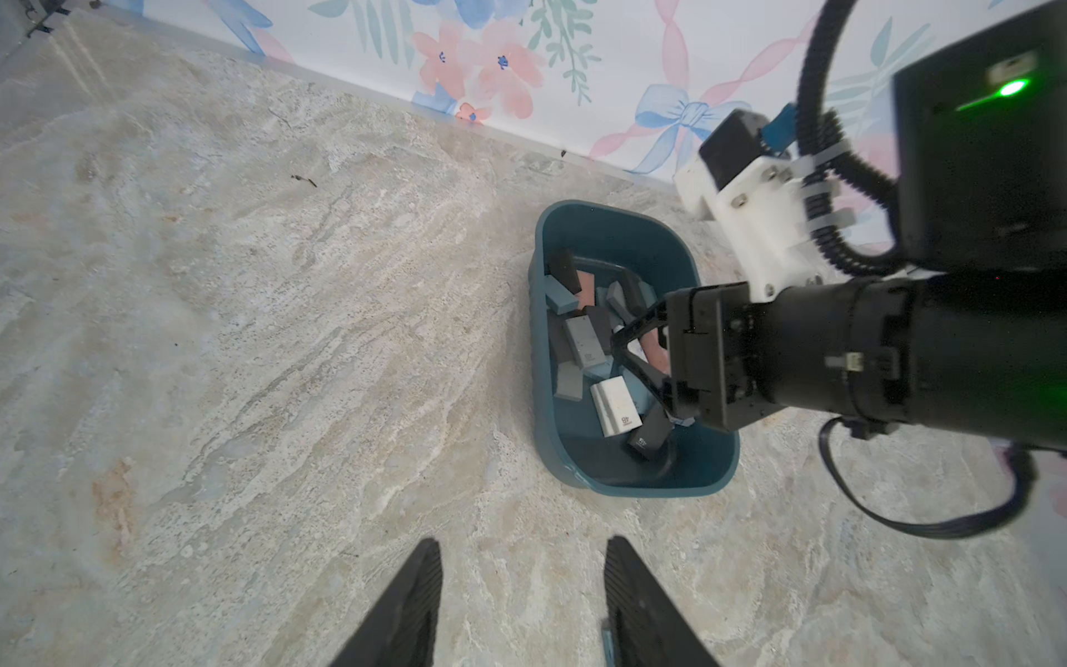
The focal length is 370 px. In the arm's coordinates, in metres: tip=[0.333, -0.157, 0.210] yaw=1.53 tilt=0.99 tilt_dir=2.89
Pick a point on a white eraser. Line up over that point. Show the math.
White eraser: pixel (617, 411)
Going straight down, the gripper lands at: (440, 552)
Gap right in the picture ~ 0.136 m
Gap up in the picture ~ 0.099 m
Picture right, in the arm's axes = (cos(yaw), sin(yaw)) = (cos(1.53), sin(1.53)) = (0.041, 0.999)
Picture up, in the arm's axes = (-sin(yaw), cos(yaw)) = (-0.999, 0.041)
Move = gap right * picture right + gap up * picture up = 0.136 * (0.041, 0.999) + 0.099 * (-0.999, 0.041) = (-0.093, 0.140) m
Target = tip + move = (0.333, -0.157) + (-0.093, 0.140) = (0.240, -0.017) m
Length of the move = sqrt((-0.093)**2 + 0.140**2) = 0.168 m
Lined up before the move (within 0.02 m)? 0.168 >= 0.02, so no
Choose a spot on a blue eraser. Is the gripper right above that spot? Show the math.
Blue eraser: pixel (561, 299)
Going straight down, the gripper lands at: (440, 552)
Gap right in the picture ~ 0.085 m
Gap up in the picture ~ 0.190 m
Picture right, in the arm's axes = (cos(yaw), sin(yaw)) = (cos(1.53), sin(1.53)) = (0.041, 0.999)
Picture up, in the arm's axes = (-sin(yaw), cos(yaw)) = (-0.999, 0.041)
Move = gap right * picture right + gap up * picture up = 0.085 * (0.041, 0.999) + 0.190 * (-0.999, 0.041) = (-0.186, 0.093) m
Target = tip + move = (0.333, -0.157) + (-0.186, 0.093) = (0.147, -0.064) m
Length of the move = sqrt((-0.186)**2 + 0.093**2) = 0.208 m
Lined up (within 0.02 m)? 0.208 >= 0.02, so no
